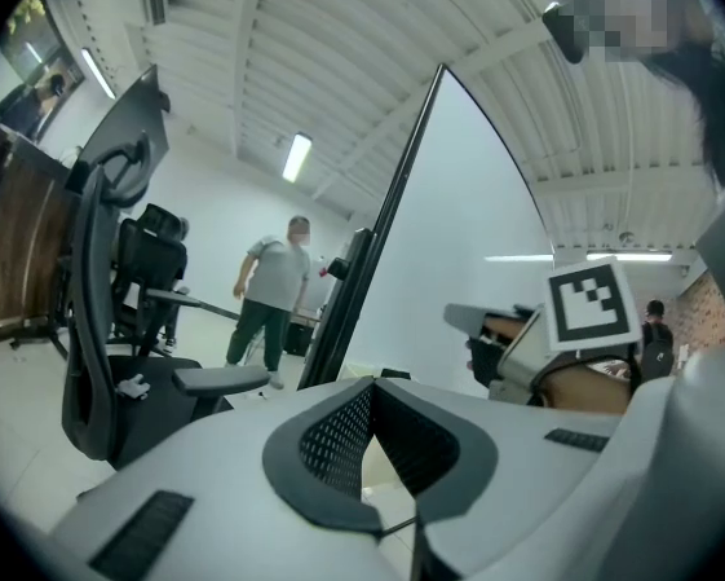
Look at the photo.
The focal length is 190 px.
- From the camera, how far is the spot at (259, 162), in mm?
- Roughly 3628 millimetres.
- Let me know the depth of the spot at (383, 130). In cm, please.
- Somewhere near 246.5 centimetres.
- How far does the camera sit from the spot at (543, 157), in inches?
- Around 75.4 inches.
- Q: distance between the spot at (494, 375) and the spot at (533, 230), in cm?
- About 83.3 centimetres.
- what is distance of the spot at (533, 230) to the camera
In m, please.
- Somewhere near 0.634 metres.
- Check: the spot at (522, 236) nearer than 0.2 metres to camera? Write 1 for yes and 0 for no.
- 0
